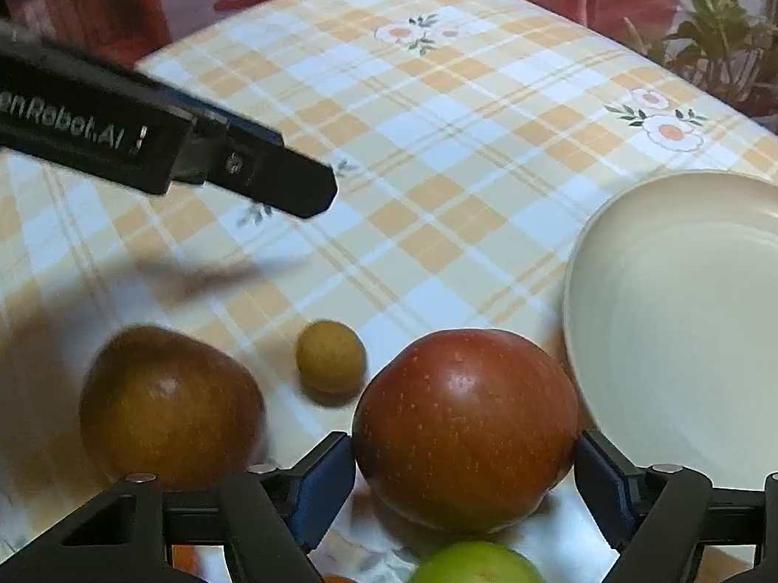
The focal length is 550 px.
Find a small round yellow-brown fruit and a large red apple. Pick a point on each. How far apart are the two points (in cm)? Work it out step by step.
Small round yellow-brown fruit: at (330, 355), depth ~ 19.6 cm
Large red apple: at (466, 426), depth ~ 12.4 cm
Difference in the image plane ~ 5.0 cm
Depth difference = 19.6 - 12.4 = 7.2 cm
Total distance = sqrt(difference in the image plane**2 + depth difference**2) = sqrt(5.0**2 + 7.2**2) = 8.8 cm
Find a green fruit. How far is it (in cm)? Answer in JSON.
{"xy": [476, 570], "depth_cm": 13.1}
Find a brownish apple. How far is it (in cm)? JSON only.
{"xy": [170, 406], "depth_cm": 14.3}
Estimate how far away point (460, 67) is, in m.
0.351
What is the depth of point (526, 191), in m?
0.277
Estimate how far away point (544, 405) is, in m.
0.130
